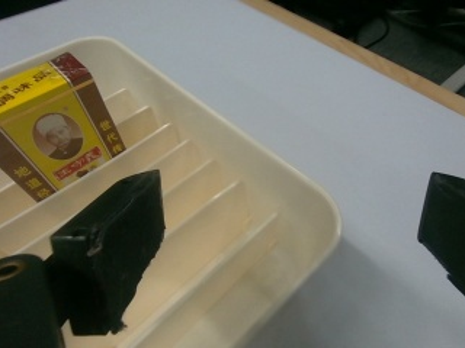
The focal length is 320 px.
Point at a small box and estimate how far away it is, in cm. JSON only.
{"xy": [37, 119], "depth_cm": 15.1}
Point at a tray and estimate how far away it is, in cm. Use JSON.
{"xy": [233, 206], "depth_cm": 20.3}
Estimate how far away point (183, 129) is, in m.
0.217
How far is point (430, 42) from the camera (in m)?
1.633
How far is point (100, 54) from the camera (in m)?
0.238
